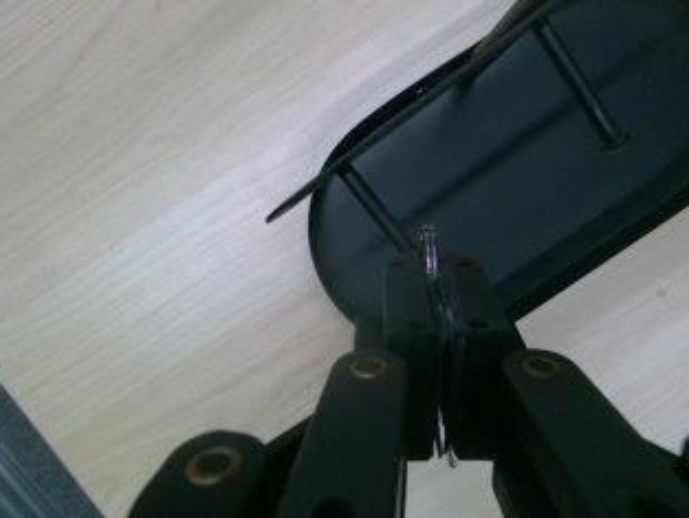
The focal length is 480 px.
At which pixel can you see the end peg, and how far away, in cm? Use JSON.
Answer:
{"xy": [368, 206], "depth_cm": 30.8}

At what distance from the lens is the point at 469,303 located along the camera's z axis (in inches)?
3.43

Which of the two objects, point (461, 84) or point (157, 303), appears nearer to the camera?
point (461, 84)

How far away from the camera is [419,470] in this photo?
327 millimetres

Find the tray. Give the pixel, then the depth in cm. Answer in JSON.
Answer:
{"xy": [621, 62], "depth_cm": 28.9}

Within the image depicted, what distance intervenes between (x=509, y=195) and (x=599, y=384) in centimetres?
14.6

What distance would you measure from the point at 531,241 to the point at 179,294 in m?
0.234

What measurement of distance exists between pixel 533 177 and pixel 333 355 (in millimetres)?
176

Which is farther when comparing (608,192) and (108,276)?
(108,276)

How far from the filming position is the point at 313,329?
1.050 ft

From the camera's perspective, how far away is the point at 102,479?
0.340 m

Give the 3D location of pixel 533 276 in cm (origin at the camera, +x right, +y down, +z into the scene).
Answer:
(12.6, 1.2, 30.9)

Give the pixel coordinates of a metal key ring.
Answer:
(430, 252)

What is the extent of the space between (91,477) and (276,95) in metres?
0.286

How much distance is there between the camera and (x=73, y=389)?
33.3 cm

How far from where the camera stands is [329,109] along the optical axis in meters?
0.305

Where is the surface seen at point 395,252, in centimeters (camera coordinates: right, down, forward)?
(3.4, -0.4, 31.1)

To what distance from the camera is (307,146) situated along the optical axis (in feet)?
1.011

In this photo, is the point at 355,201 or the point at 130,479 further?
the point at 130,479

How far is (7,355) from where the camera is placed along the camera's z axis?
33.3cm
